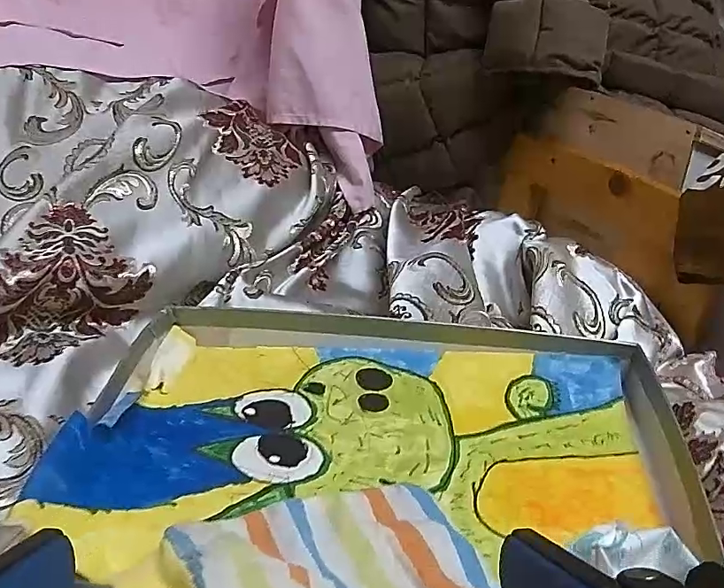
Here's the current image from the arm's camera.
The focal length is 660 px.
Now find how far the spot at pixel (568, 530) is from the spot at pixel (633, 374).
1. 24.1 cm
2. 14.8 cm
3. 39.1 cm
Answer:
2
Looking at this photo, what's the depth of the spot at pixel (517, 179)?
1. 165.4 cm
2. 76.2 cm
3. 51.8 cm
4. 112.3 cm
Answer:
2
Please tell me whether the spot at pixel (510, 88) or the spot at pixel (633, 374) is farther from the camera.
1. the spot at pixel (633, 374)
2. the spot at pixel (510, 88)
Answer:
2
